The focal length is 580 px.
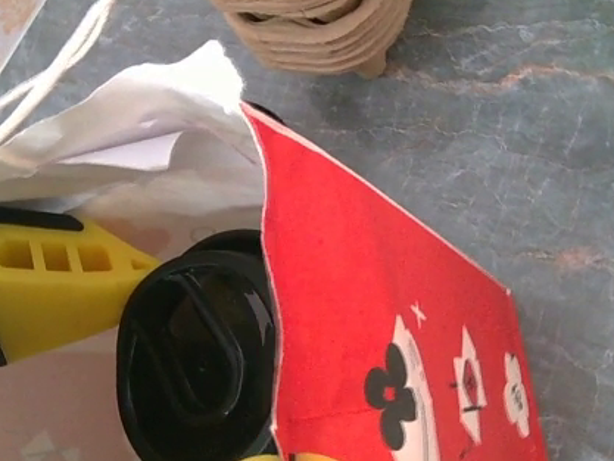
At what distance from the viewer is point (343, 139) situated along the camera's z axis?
1.279ft

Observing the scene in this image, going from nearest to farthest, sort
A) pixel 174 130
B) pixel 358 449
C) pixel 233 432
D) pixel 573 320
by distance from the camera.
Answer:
pixel 358 449 < pixel 174 130 < pixel 233 432 < pixel 573 320

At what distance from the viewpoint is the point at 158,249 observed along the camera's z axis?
0.658 ft

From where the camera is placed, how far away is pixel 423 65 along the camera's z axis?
1.234 feet

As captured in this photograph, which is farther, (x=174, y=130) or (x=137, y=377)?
(x=137, y=377)

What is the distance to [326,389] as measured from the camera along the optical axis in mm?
101

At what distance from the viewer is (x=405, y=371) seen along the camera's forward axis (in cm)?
13.0

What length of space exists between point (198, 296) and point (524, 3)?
0.291 metres

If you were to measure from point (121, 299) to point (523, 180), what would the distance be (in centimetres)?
24.0

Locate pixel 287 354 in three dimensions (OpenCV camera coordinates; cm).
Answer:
(-0.3, 2.1, 9.5)

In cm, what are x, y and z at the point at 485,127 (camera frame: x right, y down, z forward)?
(10.5, -6.1, 34.9)

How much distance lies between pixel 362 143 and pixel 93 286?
0.804ft

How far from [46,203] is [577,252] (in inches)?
10.35

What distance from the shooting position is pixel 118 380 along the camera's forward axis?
0.180m

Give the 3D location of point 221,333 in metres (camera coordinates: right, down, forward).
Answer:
(-0.025, 0.030, 0.165)

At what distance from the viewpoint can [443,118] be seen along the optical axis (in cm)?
36.2

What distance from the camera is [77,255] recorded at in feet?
0.570

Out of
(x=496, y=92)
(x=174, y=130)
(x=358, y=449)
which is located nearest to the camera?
(x=358, y=449)

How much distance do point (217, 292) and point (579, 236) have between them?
222 millimetres

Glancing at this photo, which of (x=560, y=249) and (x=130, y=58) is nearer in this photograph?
(x=560, y=249)

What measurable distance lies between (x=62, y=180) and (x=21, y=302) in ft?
0.127

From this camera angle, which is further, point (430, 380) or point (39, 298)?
point (39, 298)

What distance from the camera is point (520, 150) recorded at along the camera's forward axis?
0.336 metres
